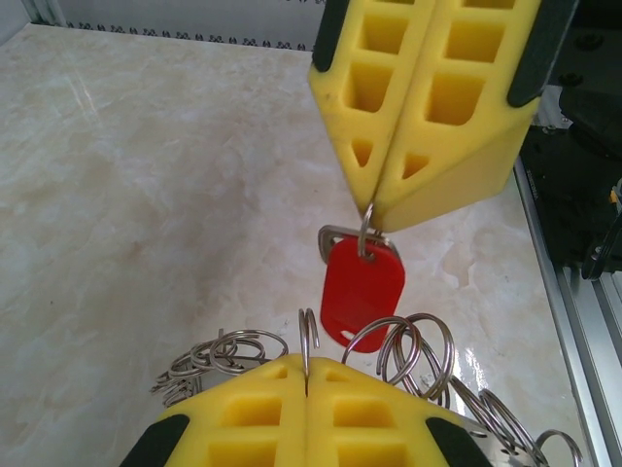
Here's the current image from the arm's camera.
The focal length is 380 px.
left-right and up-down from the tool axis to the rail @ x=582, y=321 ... 224 mm to the right and 124 mm down
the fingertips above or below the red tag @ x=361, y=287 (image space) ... below
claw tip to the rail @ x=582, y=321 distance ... 312 mm
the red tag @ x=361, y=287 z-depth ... 109 mm
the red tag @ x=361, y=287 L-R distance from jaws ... 15 mm to the right
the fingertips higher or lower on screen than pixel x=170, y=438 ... higher
